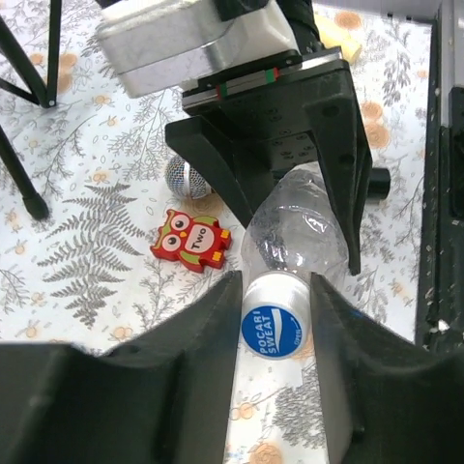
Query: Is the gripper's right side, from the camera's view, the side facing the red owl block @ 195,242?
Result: no
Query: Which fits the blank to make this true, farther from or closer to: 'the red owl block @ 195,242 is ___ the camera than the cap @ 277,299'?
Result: farther from
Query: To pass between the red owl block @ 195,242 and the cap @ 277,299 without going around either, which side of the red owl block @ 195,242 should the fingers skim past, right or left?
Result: right
